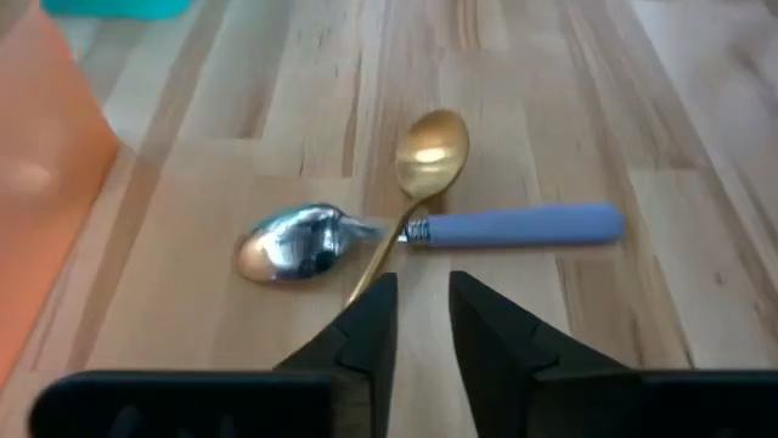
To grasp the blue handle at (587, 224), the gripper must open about 15 mm.
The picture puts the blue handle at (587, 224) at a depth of 164 mm.
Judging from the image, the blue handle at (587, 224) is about 84 mm long.
